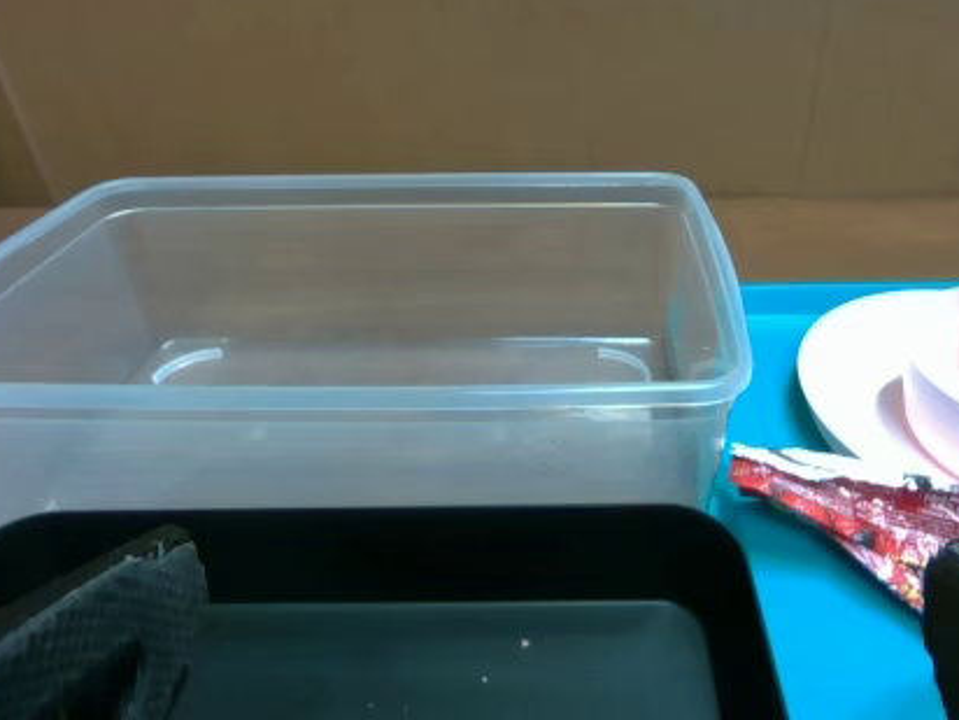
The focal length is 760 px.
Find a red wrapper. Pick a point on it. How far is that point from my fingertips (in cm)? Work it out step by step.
Where the fingertips would meet: at (561, 571), depth ≈ 9.5 cm
Red wrapper: at (888, 513), depth ≈ 28.1 cm
Ahead = object depth - fingertip depth = 28.1 - 9.5 = 18.6 cm
Right of the fingertips ≈ 12.0 cm
Down from the fingertips ≈ 4.5 cm
Total distance = √(ahead² + right² + down²) = √(18.6² + 12.0² + 4.5²) = 22.6 cm
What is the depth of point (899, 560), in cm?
27.5
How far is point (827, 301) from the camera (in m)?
0.459
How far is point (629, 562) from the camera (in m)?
0.273
